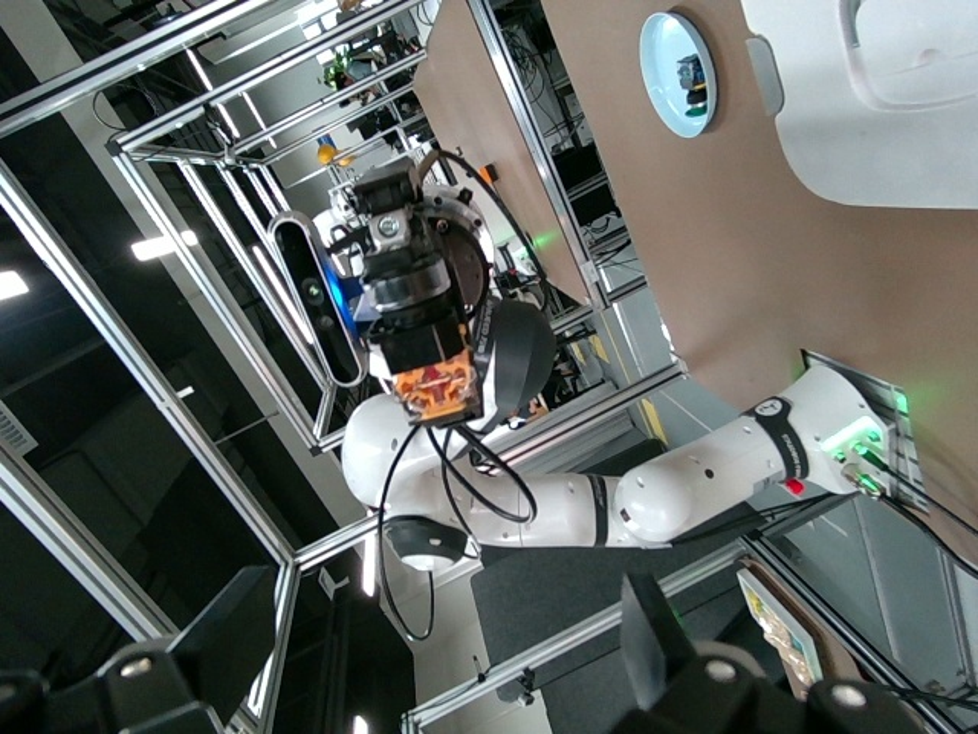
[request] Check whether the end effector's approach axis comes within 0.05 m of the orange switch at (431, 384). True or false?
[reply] true
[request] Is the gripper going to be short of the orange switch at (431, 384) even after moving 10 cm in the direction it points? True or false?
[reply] true
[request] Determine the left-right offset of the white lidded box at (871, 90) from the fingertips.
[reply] The arm's lateral step to align the jaws with the white lidded box at (871, 90) is 275 mm to the right.
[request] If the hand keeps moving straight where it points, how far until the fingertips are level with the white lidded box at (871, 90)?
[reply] Counting only the direction the gripper points, the white lidded box at (871, 90) is ahead of the jaw tips by 266 mm.
